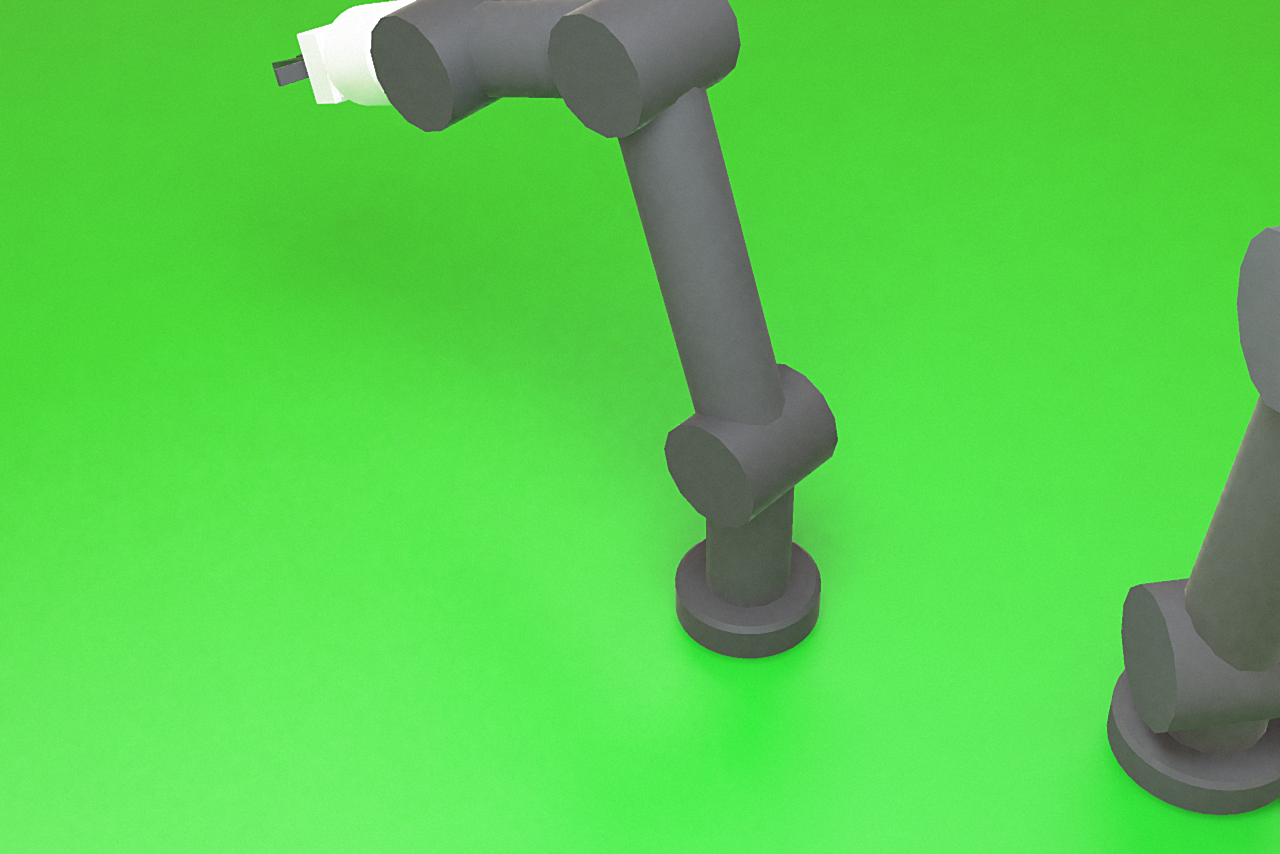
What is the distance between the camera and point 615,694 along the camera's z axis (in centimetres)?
144.2

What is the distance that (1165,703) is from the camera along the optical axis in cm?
130.1

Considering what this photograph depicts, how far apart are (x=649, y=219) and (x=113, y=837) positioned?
1.867 feet

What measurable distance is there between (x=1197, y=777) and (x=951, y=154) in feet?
2.721

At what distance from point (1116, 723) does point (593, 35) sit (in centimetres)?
60.5

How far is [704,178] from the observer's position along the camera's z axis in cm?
127.0

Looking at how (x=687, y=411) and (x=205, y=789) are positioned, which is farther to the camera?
(x=687, y=411)

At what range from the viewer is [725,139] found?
2.004 meters

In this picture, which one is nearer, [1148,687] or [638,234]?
[1148,687]

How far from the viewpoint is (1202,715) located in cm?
129.3

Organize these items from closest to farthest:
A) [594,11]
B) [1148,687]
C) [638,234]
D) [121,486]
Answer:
1. [594,11]
2. [1148,687]
3. [121,486]
4. [638,234]

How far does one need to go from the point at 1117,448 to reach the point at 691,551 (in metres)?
0.394

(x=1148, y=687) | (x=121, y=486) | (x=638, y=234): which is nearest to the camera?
(x=1148, y=687)

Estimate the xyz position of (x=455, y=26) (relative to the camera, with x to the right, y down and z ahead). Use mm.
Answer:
(-123, -267, 1295)

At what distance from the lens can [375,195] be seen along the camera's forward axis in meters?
1.940

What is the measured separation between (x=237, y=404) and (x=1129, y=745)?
2.669ft

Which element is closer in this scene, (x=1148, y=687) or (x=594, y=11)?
(x=594, y=11)

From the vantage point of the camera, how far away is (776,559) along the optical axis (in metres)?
1.434

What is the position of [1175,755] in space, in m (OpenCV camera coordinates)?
(0.371, 0.228, 1.344)

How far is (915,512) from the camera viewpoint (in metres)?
1.582

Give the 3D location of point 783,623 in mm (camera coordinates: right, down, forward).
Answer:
(107, 147, 1447)

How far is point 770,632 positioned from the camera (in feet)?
4.739

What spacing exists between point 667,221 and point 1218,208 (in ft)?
2.708
